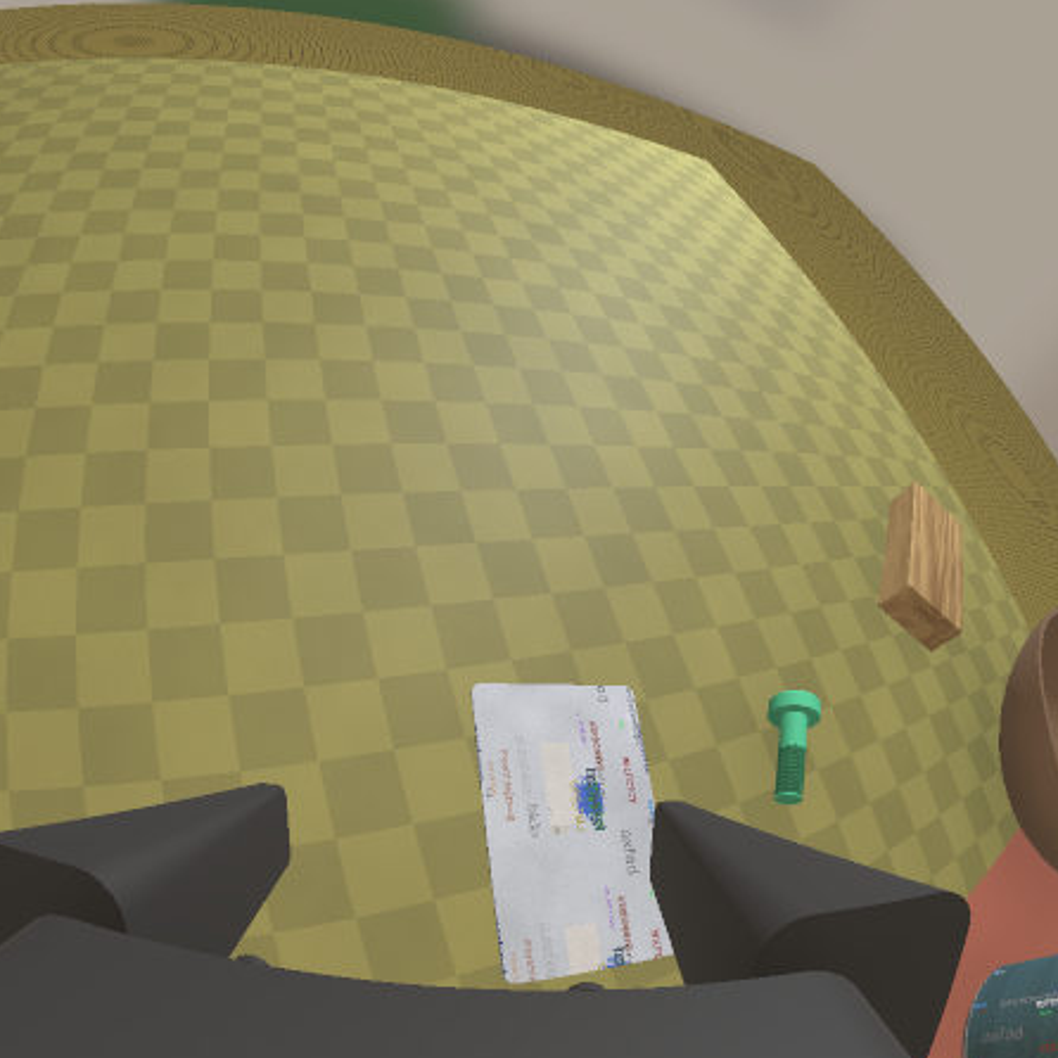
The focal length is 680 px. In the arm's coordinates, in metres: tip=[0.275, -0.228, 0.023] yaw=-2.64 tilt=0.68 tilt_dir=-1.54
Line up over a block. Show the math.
Block: pixel (923, 568)
Spot straight below the gripper: (413, 865)
Error right in the image ≈ 0.221 m
Error up in the image ≈ 0.134 m
Image right, in the arm's axes = (cos(yaw), sin(yaw)) = (cos(-2.64), sin(-2.64)) = (-0.877, -0.481)
Image up, in the arm's axes = (-sin(yaw), cos(yaw)) = (0.481, -0.877)
Move = error right × image right + error up × image up = 0.221 × (-0.877, -0.481) + 0.134 × (0.481, -0.877) = (-0.129, -0.224) m
Target = tip + move = (0.275, -0.228) + (-0.129, -0.224) = (0.146, -0.452) m
Distance to move = √((-0.129)² + (-0.224)²) = 0.258 m
Lined up before moving (within 0.02 m)? 0.258 ≥ 0.02, so no
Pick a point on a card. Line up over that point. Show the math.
Card: pixel (568, 829)
Spot straight below the gripper: (413, 865)
Error right in the image ≈ 0.043 m
Error up in the image ≈ 0.014 m
Image right, in the arm's axes = (cos(yaw), sin(yaw)) = (cos(-2.64), sin(-2.64)) = (-0.877, -0.481)
Image up, in the arm's axes = (-sin(yaw), cos(yaw)) = (0.481, -0.877)
Move = error right × image right + error up × image up = 0.043 × (-0.877, -0.481) + 0.014 × (0.481, -0.877) = (-0.031, -0.033) m
Target = tip + move = (0.275, -0.228) + (-0.031, -0.033) = (0.244, -0.261) m
Distance to move = √((-0.031)² + (-0.033)²) = 0.045 m
Lined up before moving (within 0.02 m)? 0.045 ≥ 0.02, so no
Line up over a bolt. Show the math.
Bolt: pixel (793, 741)
Spot straight below the gripper: (413, 865)
Error right in the image ≈ 0.120 m
Error up in the image ≈ 0.045 m
Image right, in the arm's axes = (cos(yaw), sin(yaw)) = (cos(-2.64), sin(-2.64)) = (-0.877, -0.481)
Image up, in the arm's axes = (-sin(yaw), cos(yaw)) = (0.481, -0.877)
Move = error right × image right + error up × image up = 0.120 × (-0.877, -0.481) + 0.045 × (0.481, -0.877) = (-0.084, -0.097) m
Target = tip + move = (0.275, -0.228) + (-0.084, -0.097) = (0.191, -0.325) m
Distance to move = √((-0.084)² + (-0.097)²) = 0.128 m
Lined up before moving (within 0.02 m)? 0.128 ≥ 0.02, so no
